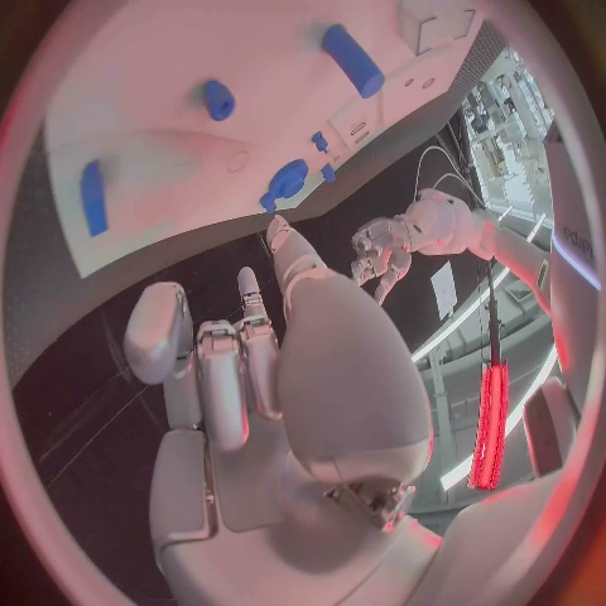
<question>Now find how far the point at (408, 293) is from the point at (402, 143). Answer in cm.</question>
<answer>It's about 85.3cm.</answer>
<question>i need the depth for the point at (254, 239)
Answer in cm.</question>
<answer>I'd estimate 88.7cm.</answer>
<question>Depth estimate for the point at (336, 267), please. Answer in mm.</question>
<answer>986mm.</answer>
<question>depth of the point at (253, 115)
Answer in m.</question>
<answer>Roughly 0.092m from the viewpoint.</answer>
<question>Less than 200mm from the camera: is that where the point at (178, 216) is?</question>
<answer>Yes.</answer>
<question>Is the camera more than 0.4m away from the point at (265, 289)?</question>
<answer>Yes.</answer>
